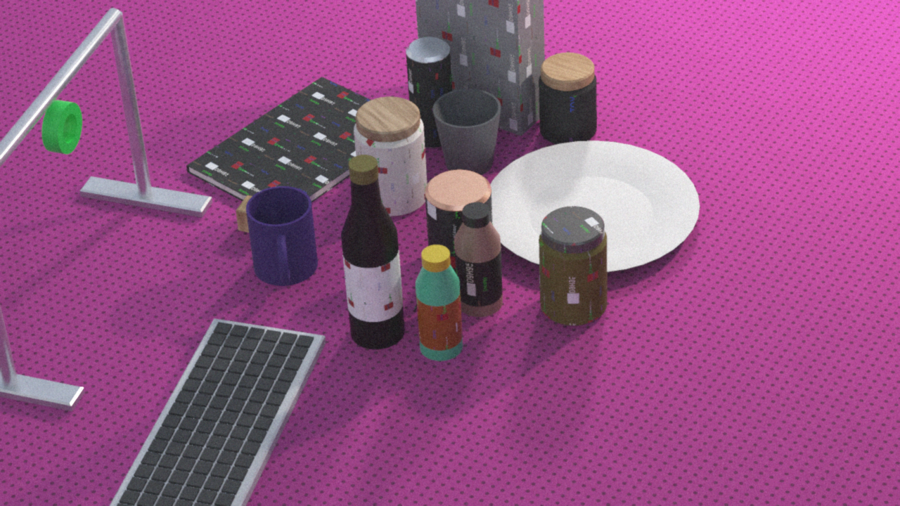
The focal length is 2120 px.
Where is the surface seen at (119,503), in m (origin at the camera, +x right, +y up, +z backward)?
(-0.331, -0.251, -2.126)

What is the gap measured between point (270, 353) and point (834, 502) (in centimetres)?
62.3

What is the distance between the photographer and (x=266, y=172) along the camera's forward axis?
2560 millimetres

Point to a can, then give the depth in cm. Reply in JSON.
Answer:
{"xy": [428, 81], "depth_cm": 253.3}

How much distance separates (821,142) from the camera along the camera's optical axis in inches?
101.42

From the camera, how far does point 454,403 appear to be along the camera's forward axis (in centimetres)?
224.4

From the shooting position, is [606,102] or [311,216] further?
[606,102]

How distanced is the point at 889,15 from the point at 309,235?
886 millimetres

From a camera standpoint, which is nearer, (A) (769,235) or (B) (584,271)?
(B) (584,271)

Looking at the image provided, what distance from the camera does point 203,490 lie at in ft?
7.008

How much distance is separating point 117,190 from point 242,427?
462 millimetres

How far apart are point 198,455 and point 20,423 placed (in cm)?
21.2

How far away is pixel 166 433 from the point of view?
7.225ft

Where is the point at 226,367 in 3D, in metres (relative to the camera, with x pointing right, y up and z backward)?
(-0.240, -0.124, -2.281)

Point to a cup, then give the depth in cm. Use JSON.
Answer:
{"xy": [467, 128], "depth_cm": 249.3}

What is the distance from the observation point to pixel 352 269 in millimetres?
2254

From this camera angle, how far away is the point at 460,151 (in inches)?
99.28

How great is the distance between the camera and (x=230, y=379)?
226.4cm

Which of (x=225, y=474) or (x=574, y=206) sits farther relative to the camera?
(x=574, y=206)
